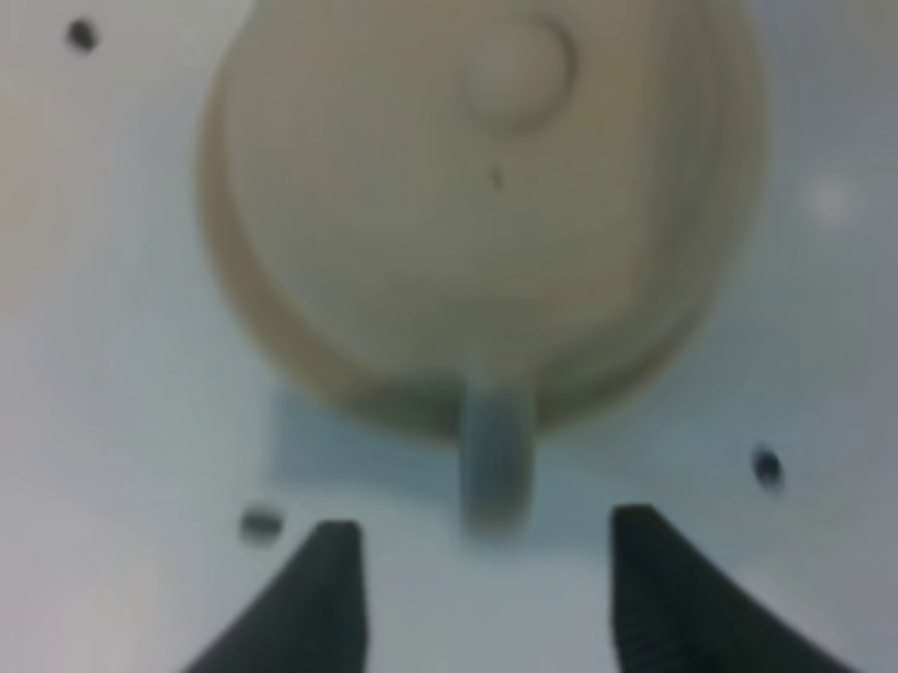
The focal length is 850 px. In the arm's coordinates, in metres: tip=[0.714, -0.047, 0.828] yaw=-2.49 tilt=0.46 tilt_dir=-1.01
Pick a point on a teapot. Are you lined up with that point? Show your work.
Teapot: pixel (486, 209)
Going straight down, the gripper lands at: (435, 487)
Error right in the image ~ 0.011 m
Error up in the image ~ 0.064 m
Image right, in the arm's axes = (cos(yaw), sin(yaw)) = (cos(-2.49), sin(-2.49)) = (-0.795, -0.606)
Image up, in the arm's axes = (-sin(yaw), cos(yaw)) = (0.606, -0.795)
Move = error right * image right + error up * image up = 0.011 * (-0.795, -0.606) + 0.064 * (0.606, -0.795) = (0.030, -0.058) m
Target = tip + move = (0.714, -0.047) + (0.030, -0.058) = (0.744, -0.105) m
Distance to move = sqrt(0.030**2 + (-0.058)**2) = 0.065 m
Lined up (within 0.02 m)? 0.065 >= 0.02, so no
